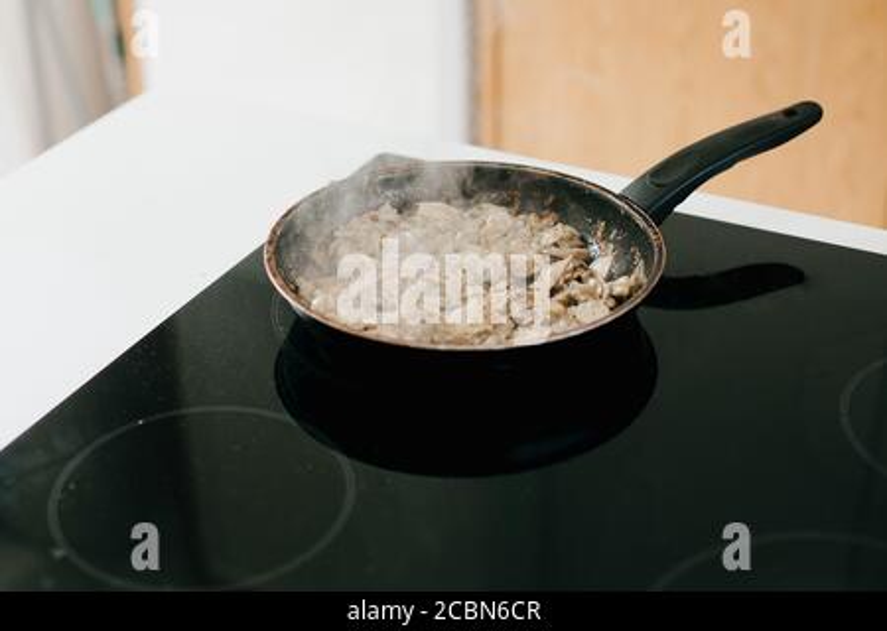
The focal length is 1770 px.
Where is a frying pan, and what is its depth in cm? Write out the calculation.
Location: (517, 196)
Opposite edges: (272, 282), (820, 117)
Size in the image = sqrt((820 - 272)**2 + (282 - 117)**2) = 572 px
Real size ~ 37.4 cm
Depth = focal length * real size / size in the image = 1770 * 37.4 / 572 = 115.7 cm
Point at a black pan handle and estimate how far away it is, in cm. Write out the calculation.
Location: (716, 158)
Opposite edges: (631, 200), (818, 105)
Size in the image = sqrt((818 - 631)**2 + (200 - 105)**2) = 210 px
Real size ~ 13.7 cm
Depth = focal length * real size / size in the image = 1770 * 13.7 / 210 = 115.5 cm
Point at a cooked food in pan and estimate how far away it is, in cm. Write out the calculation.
Location: (462, 277)
Opposite edges: (304, 273), (643, 280)
Size in the image = sqrt((643 - 304)**2 + (280 - 273)**2) = 339 px
Real size ~ 21.2 cm
Depth = focal length * real size / size in the image = 1770 * 21.2 / 339 = 110.7 cm
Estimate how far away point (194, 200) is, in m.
1.284
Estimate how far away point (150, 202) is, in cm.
127.9
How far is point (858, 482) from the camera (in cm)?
96.5
